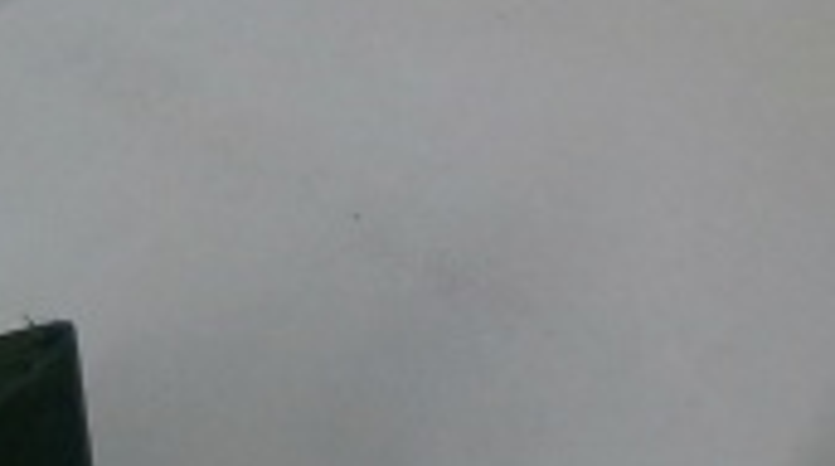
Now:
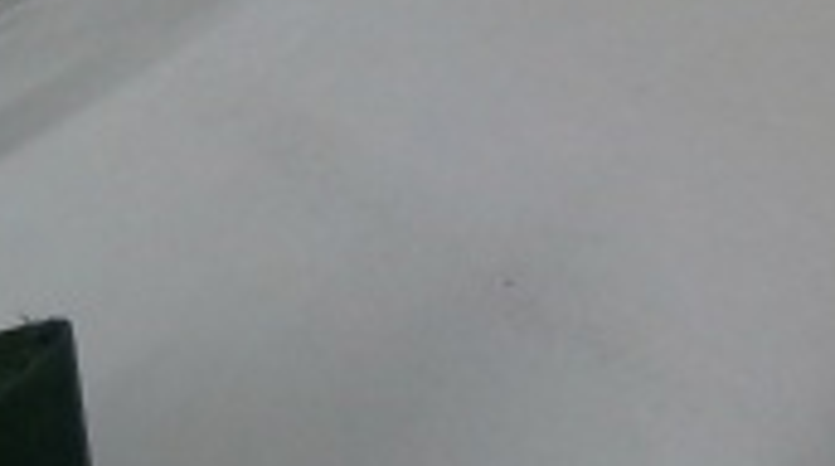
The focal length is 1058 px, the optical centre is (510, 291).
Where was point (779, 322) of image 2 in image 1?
[633, 240]
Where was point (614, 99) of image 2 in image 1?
[472, 26]
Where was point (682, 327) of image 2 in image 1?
[534, 249]
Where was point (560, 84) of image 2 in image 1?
[417, 14]
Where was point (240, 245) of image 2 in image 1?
[80, 189]
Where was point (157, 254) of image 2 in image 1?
out of view
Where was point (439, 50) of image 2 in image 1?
out of view
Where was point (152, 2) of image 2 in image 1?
out of view
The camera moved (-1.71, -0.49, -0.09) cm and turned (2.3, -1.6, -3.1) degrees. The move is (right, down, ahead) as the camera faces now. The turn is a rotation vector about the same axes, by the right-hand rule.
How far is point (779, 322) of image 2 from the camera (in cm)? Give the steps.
Match in image 1: (633, 240)
Lens distortion: small
With the camera's turn undone = (633, 240) rotated by (-2.3, 1.6, 3.1) degrees = (664, 290)
Shift in x = 664 - 779 = -115 px
Pixels from centre = 664 - 510 = 154 px
Depth = (focal length · move right - pixels from centre · move ahead) / shift = (1058 · (-1.71) - 154 · (-0.09)) / (-115) = (-1809.18 - (-13.86)) / (-115) = -1795.32 / (-115) = 15.6 cm
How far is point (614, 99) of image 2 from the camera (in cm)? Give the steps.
Match in image 1: (472, 26)
Lens distortion: small
With the camera's turn undone = (472, 26) rotated by (-2.3, 1.6, 3.1) degrees = (515, 70)
Shift in x = 515 - 614 = -99 px
Pixels from centre = 515 - 510 = 5 px
Depth = (focal length · move right - pixels from centre · move ahead) / shift = (1058 · (-1.71) - 5 · (-0.09)) / (-99) = (-1809.18 - (-0.45)) / (-99) = -1808.73 / (-99) = 18.3 cm
